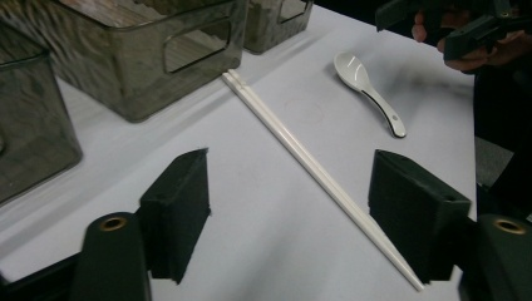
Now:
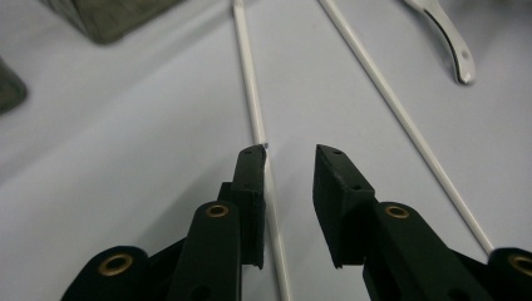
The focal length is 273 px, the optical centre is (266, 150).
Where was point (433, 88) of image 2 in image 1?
[377, 141]
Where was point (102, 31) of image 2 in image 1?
[134, 114]
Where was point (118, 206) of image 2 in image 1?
hidden
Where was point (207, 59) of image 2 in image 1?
[210, 129]
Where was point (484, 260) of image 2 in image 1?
hidden
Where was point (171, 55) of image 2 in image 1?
[184, 128]
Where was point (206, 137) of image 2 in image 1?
[213, 181]
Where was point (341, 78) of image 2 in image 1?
[309, 138]
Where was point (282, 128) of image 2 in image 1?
[269, 173]
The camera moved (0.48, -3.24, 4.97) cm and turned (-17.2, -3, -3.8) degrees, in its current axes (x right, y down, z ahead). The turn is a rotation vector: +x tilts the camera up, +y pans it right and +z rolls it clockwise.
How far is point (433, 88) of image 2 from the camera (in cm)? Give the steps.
In image 1: (377, 141)
Lens distortion: small
With the camera's turn undone = (377, 141) rotated by (17.2, 3, 3.8) degrees = (404, 63)
Parallax in x = 404 − 433 = -29 px
Pixels from centre = 404 − 266 = 138 px
Depth = (focal length × move right − pixels from centre × move ahead) ÷ parallax = (273 × 0.48 − 138 × 4.97) ÷ (-29) = (131.04 − 685.86) ÷ (-29) = -554.82 ÷ (-29) = 19.1 cm
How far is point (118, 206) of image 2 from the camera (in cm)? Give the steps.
In image 1: hidden, so can't triangulate
Depth ≈ 12.3 cm
